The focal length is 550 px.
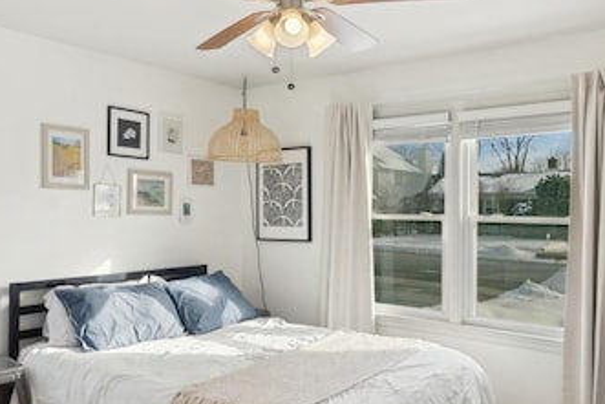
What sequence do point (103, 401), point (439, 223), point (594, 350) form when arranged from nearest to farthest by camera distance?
point (103, 401), point (594, 350), point (439, 223)

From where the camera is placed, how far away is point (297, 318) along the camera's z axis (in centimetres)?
441

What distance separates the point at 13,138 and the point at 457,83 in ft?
9.17

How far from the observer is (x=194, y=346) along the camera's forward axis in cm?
307

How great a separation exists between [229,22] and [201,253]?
77.0 inches

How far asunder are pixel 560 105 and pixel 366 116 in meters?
1.22

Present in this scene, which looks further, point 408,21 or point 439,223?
point 439,223

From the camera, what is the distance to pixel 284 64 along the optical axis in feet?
13.3

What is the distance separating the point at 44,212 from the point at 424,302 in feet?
8.57

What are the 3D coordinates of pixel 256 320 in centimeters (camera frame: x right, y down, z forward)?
(-33, 84, 381)

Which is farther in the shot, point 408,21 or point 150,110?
point 150,110

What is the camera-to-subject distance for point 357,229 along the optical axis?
3967 mm

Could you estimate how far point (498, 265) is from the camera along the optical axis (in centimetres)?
370

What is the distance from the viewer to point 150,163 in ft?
13.2

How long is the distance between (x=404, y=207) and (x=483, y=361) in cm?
116

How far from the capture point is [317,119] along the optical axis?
4.34 meters

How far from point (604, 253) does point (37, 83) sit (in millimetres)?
3417

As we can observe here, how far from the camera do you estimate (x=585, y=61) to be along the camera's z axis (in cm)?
333

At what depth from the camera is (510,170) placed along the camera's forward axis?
12.0 ft

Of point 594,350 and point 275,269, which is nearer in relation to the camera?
point 594,350

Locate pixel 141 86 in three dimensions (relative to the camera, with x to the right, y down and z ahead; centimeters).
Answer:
(-116, -82, 394)

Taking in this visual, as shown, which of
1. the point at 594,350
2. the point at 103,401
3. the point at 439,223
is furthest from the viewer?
the point at 439,223

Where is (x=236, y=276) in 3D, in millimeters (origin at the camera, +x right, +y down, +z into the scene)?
(-576, 653, 4704)
